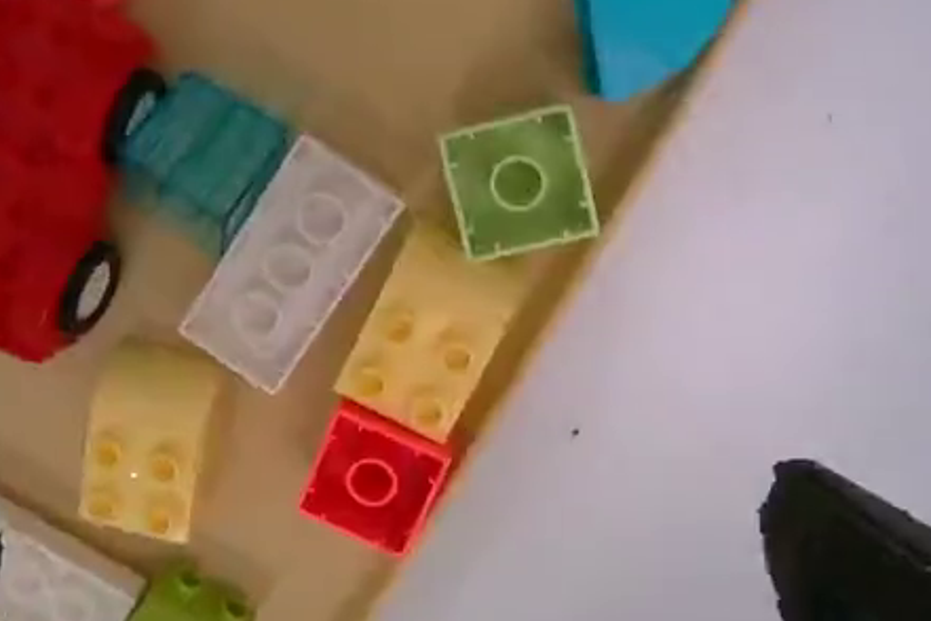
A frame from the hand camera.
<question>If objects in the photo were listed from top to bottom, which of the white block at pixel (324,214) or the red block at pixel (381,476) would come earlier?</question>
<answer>The white block.</answer>
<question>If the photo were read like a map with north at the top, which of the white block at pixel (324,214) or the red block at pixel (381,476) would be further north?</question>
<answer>The white block.</answer>
